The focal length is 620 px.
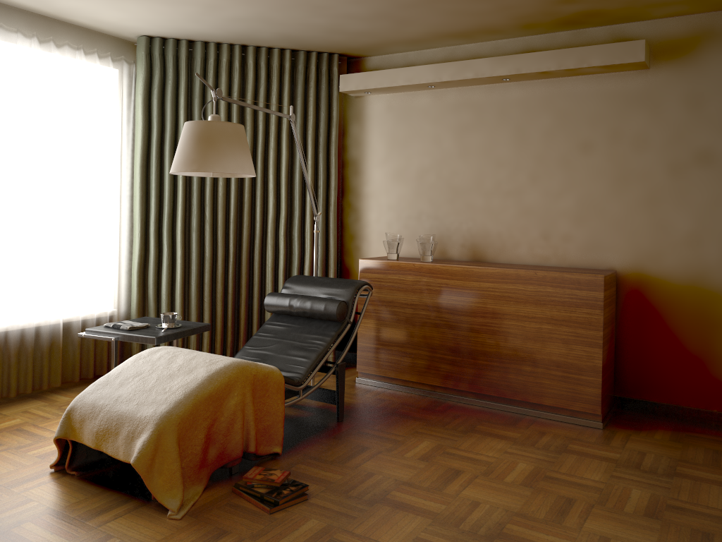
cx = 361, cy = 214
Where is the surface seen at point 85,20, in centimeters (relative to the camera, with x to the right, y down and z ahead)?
(-184, -130, 416)

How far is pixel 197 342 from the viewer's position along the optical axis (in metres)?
4.61

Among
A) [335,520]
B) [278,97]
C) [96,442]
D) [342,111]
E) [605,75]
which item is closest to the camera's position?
[335,520]

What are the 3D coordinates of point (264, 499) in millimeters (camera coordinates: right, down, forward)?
(-401, 1183, 2592)

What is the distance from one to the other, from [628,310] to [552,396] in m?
0.75

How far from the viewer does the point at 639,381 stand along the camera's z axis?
12.8 ft

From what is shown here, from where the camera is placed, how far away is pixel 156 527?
94.1 inches

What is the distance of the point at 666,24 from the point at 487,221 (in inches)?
66.2

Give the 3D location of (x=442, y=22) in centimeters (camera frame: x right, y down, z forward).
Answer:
(53, -125, 405)

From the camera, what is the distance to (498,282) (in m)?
3.94

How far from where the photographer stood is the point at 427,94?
470 cm

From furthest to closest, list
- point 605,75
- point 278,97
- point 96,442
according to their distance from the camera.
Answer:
point 278,97 > point 605,75 > point 96,442

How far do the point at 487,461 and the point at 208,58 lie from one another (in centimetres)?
335

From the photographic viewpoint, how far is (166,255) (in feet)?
14.9

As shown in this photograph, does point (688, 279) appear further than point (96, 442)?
Yes

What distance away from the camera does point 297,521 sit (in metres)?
2.46

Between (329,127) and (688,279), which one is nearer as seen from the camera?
(688,279)

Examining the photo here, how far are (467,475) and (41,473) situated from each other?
1962mm

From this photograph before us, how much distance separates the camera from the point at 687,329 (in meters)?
3.78

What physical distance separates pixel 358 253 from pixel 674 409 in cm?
244

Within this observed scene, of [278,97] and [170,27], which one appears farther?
[278,97]

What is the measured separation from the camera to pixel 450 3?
3.67m

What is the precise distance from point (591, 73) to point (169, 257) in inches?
125
